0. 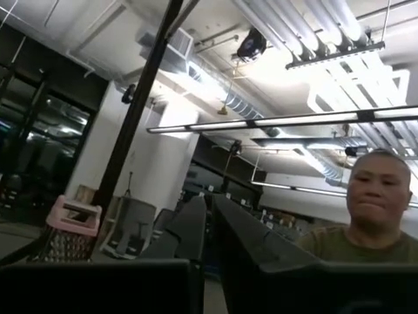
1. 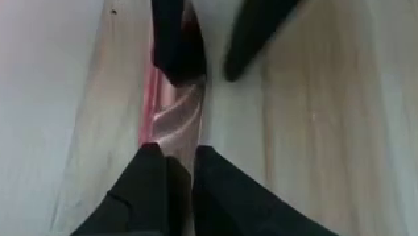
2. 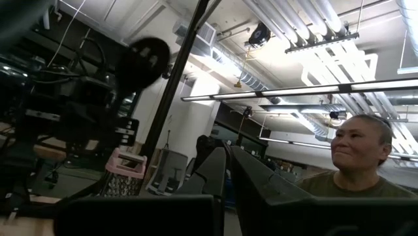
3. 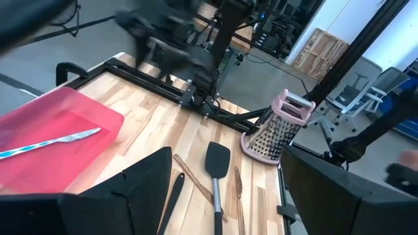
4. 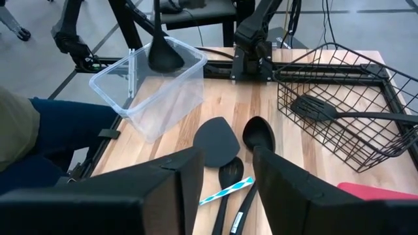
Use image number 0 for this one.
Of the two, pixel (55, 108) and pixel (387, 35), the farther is pixel (55, 108).
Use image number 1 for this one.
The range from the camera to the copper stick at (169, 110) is 12 centimetres.
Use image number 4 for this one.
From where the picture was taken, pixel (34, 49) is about 263 centimetres away.
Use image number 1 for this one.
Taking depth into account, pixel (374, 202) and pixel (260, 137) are 3 centimetres apart.
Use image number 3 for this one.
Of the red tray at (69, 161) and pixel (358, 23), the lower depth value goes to the red tray at (69, 161).
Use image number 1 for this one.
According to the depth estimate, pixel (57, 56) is 12 centimetres from the camera.
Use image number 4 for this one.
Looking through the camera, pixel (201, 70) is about 54 centimetres away.
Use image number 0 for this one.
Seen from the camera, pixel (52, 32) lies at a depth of 425 centimetres.
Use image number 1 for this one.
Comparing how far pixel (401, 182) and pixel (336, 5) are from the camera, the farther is pixel (336, 5).
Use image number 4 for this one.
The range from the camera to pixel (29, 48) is 267 centimetres.
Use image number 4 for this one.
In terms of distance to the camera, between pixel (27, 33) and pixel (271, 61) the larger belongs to pixel (27, 33).
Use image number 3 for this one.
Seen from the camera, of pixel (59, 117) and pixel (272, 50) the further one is pixel (272, 50).
